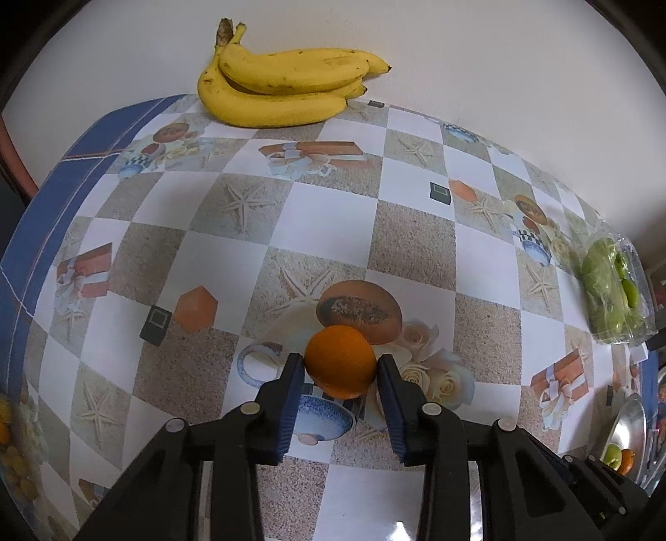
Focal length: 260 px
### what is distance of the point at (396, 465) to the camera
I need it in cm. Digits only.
12.2

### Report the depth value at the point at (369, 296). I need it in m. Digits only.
0.159

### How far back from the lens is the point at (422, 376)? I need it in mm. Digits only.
143

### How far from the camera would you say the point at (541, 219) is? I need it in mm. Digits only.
215

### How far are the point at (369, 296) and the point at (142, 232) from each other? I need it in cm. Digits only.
18.3

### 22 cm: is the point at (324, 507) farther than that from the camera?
Nope

